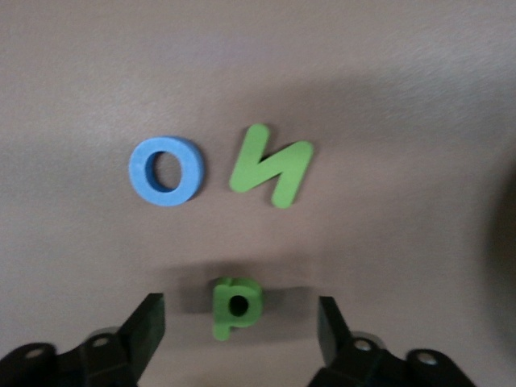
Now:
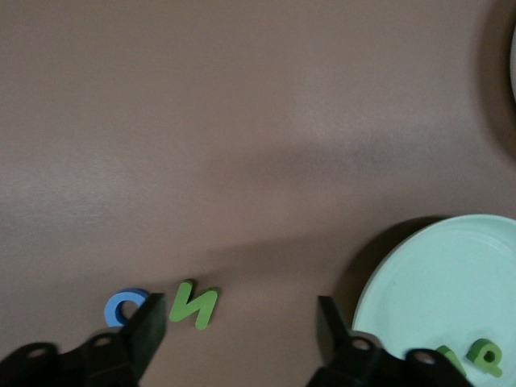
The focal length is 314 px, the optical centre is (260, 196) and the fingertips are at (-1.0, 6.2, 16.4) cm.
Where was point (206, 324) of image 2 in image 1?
[291, 200]
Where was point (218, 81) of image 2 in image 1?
out of view
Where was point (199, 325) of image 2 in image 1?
[279, 200]
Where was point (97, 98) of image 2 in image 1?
out of view
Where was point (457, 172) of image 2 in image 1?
out of view
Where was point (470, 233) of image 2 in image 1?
out of view
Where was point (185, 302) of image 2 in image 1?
[256, 159]
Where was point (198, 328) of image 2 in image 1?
[277, 206]
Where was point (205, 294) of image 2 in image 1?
[293, 147]
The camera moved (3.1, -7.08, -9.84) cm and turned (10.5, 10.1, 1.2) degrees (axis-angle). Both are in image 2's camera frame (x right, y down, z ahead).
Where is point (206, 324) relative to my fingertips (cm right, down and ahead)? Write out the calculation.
Match in image 1: (291, 200)
Lens distortion: small
Corrected for the turn = (291, 200) rotated by (-10.5, -10.1, -1.2) degrees = (236, 258)
Shift in y = 258 - 324 = -66 px
Pixels from centre = 258 - 196 = 62 px
Depth = (focal length * move down - pixels from centre * move ahead) / shift = (314 * (-7.08) - 62 * (-9.84)) / (-66) = (-2223.12 - (-610.08)) / (-66) = -1613.04 / (-66) = 24.4 cm
Right of the camera = (x - centre x) * depth / focal length = (206 - 260) * 24.4 / 314 = -4.2 cm
Down from the camera = (y - centre y) * depth / focal length = (324 - 196) * 24.4 / 314 = 9.9 cm
From the fingertips = (right, down, depth) - fingertips = (-4.2, 9.9, 24.4) - (-1.0, 6.2, 16.4) = (-3.2, 3.7, 8.0) cm
Between the fingers? no
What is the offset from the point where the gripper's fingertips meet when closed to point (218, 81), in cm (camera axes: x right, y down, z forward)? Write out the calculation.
Match in image 1: out of view, so can't triangulate
Depth ≈ 23.4 cm
Right of the camera = (x - centre x) * depth / focal length = (218 - 260) * 23.4 / 314 = -3.1 cm
Down from the camera = (y - centre y) * depth / focal length = (81 - 196) * 23.4 / 314 = -8.6 cm
From the fingertips = (right, down, depth) - fingertips = (-3.1, -8.6, 23.4) - (-1.0, 6.2, 16.4) = (-2.1, -14.8, 7.0) cm
Between the fingers? no
